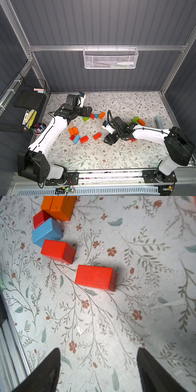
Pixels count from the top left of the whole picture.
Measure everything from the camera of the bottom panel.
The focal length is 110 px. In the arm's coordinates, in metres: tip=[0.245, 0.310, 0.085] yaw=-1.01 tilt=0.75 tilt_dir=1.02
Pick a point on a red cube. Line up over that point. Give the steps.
Red cube: pixel (39, 218)
Where the gripper would land: (119, 338)
Offset right in the image ~ -0.155 m
Offset up in the image ~ 0.214 m
Image right, in the arm's axes = (cos(yaw), sin(yaw)) = (cos(-1.01), sin(-1.01)) = (0.532, -0.847)
Image up, in the arm's axes = (-sin(yaw), cos(yaw)) = (0.847, 0.532)
Move = offset right * image right + offset up * image up = -0.155 * (0.532, -0.847) + 0.214 * (0.847, 0.532) = (0.099, 0.245) m
New position = tip + move = (0.245, 0.310) + (0.099, 0.245) = (0.344, 0.555) m
Length of the move = sqrt(0.099**2 + 0.245**2) = 0.264 m
Lined up before the move (within 0.02 m)? 0.264 >= 0.02, so no
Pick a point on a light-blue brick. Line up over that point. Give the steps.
Light-blue brick: pixel (46, 232)
Where the gripper would land: (119, 338)
Offset right in the image ~ -0.134 m
Offset up in the image ~ 0.180 m
Image right, in the arm's axes = (cos(yaw), sin(yaw)) = (cos(-1.01), sin(-1.01)) = (0.532, -0.847)
Image up, in the arm's axes = (-sin(yaw), cos(yaw)) = (0.847, 0.532)
Move = offset right * image right + offset up * image up = -0.134 * (0.532, -0.847) + 0.180 * (0.847, 0.532) = (0.081, 0.209) m
New position = tip + move = (0.245, 0.310) + (0.081, 0.209) = (0.326, 0.519) m
Length of the move = sqrt(0.081**2 + 0.209**2) = 0.224 m
Lined up before the move (within 0.02 m)? 0.224 >= 0.02, so no
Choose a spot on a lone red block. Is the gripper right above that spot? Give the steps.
Lone red block: pixel (95, 277)
Where the gripper would land: (119, 338)
Offset right in the image ~ -0.027 m
Offset up in the image ~ 0.082 m
Image right, in the arm's axes = (cos(yaw), sin(yaw)) = (cos(-1.01), sin(-1.01)) = (0.532, -0.847)
Image up, in the arm's axes = (-sin(yaw), cos(yaw)) = (0.847, 0.532)
Move = offset right * image right + offset up * image up = -0.027 * (0.532, -0.847) + 0.082 * (0.847, 0.532) = (0.055, 0.066) m
New position = tip + move = (0.245, 0.310) + (0.055, 0.066) = (0.300, 0.376) m
Length of the move = sqrt(0.055**2 + 0.066**2) = 0.086 m
Lined up (within 0.02 m)? 0.086 >= 0.02, so no
